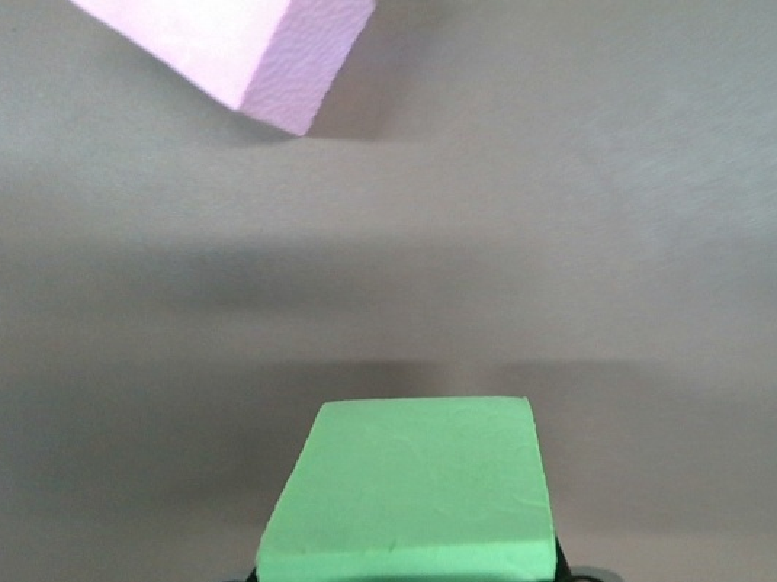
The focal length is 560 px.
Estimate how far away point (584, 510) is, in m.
0.250
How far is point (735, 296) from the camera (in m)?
0.228
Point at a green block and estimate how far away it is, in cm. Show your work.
Pixel: (407, 550)
Edges: (265, 535), (554, 535)
Span in the image = 554 − 265 = 289 px
Real span ≈ 5.8 cm
Depth = focal length × real span / span in the image = 560 × 5.8 / 289 = 11.2 cm
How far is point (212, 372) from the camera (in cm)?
25.3
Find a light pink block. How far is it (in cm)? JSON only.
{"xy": [266, 42], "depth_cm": 16.5}
